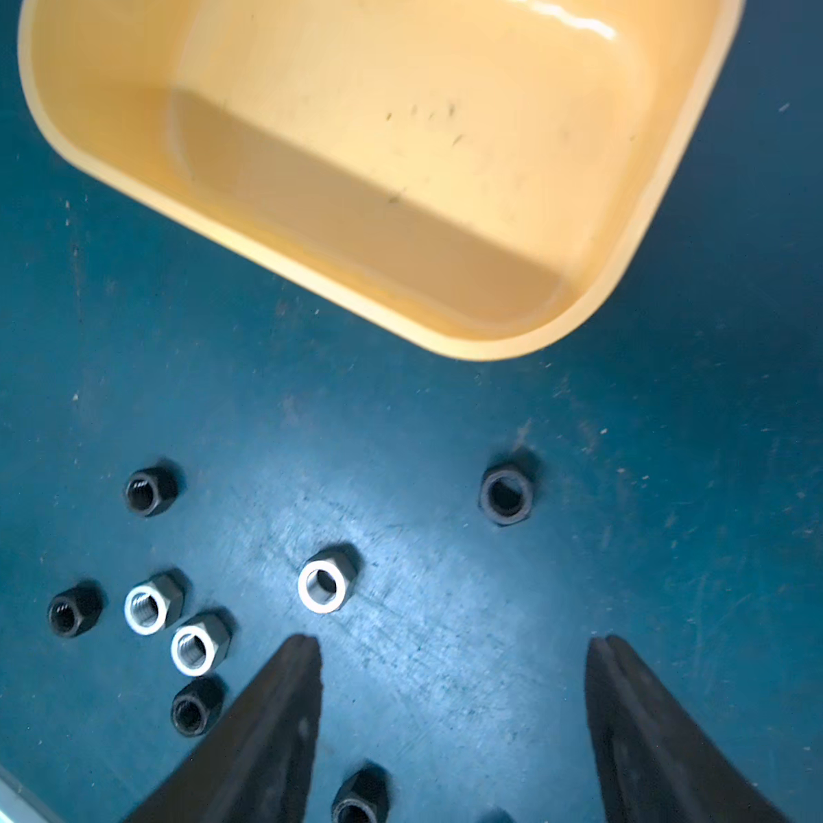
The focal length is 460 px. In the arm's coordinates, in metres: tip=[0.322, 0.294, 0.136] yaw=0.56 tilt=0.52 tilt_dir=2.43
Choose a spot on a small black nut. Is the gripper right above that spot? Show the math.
Small black nut: pixel (152, 484)
Going straight down, the gripper lands at: (486, 529)
Offset right in the image ≈ -0.168 m
Offset up in the image ≈ 0.016 m
Image right, in the arm's axes = (cos(yaw), sin(yaw)) = (cos(0.56), sin(0.56)) = (0.847, 0.531)
Image up, in the arm's axes = (-sin(yaw), cos(yaw)) = (-0.531, 0.847)
Move = offset right * image right + offset up * image up = -0.168 * (0.847, 0.531) + 0.016 * (-0.531, 0.847) = (-0.151, -0.076) m
Goal = tip + move = (0.322, 0.294) + (-0.151, -0.076) = (0.171, 0.218) m
Length of the move = sqrt((-0.151)^2 + (-0.076)^2) = 0.169 m
Lined up (within 0.02 m)? 0.169 >= 0.02, so no
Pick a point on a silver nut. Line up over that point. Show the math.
Silver nut: pixel (152, 607)
Going straight down, the gripper lands at: (486, 529)
Offset right in the image ≈ -0.175 m
Offset up in the image ≈ -0.045 m
Image right, in the arm's axes = (cos(yaw), sin(yaw)) = (cos(0.56), sin(0.56)) = (0.847, 0.531)
Image up, in the arm's axes = (-sin(yaw), cos(yaw)) = (-0.531, 0.847)
Move = offset right * image right + offset up * image up = -0.175 * (0.847, 0.531) + (-0.045) * (-0.531, 0.847) = (-0.124, -0.131) m
Goal = tip + move = (0.322, 0.294) + (-0.124, -0.131) = (0.198, 0.163) m
Length of the move = sqrt((-0.124)^2 + (-0.131)^2) = 0.180 m
Lined up to begin with (within 0.02 m)? 0.180 >= 0.02, so no
